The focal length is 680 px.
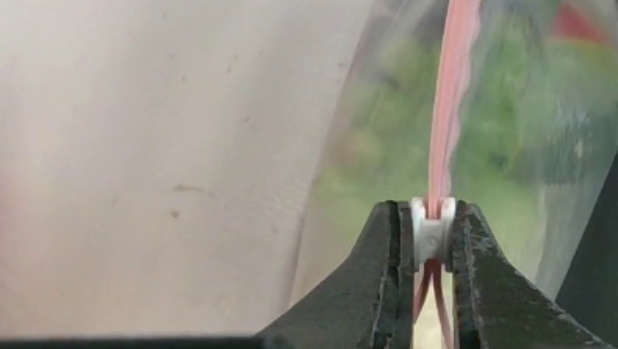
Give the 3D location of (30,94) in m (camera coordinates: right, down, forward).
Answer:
(-0.165, -0.049, 0.450)

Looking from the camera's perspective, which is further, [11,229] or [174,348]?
[11,229]

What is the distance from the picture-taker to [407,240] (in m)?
0.12

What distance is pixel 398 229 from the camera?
0.12m

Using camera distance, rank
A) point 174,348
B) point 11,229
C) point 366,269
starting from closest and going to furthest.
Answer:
point 174,348
point 366,269
point 11,229

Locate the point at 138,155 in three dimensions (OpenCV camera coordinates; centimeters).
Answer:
(-10.1, -1.2, 44.4)

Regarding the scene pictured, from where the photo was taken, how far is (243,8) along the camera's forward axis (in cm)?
46.2

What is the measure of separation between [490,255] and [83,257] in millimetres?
363

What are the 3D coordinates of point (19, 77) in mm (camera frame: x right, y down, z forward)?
(-172, -60, 453)

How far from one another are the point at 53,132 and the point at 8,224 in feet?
0.19

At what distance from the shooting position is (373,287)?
0.10 m

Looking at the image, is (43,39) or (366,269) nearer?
(366,269)

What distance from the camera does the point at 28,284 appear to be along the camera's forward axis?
1.409 feet

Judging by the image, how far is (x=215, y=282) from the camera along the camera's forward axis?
430 mm

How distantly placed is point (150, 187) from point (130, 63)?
80 mm

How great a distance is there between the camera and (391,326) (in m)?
0.08

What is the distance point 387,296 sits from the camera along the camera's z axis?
93 mm

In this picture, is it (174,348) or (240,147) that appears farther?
(240,147)

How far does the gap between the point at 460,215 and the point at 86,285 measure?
34.2 cm

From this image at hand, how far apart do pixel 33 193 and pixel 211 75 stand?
12.4 cm

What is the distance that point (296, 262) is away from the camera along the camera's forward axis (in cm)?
43.2

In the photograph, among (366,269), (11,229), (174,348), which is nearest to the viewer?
(174,348)

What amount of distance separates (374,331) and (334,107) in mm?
375
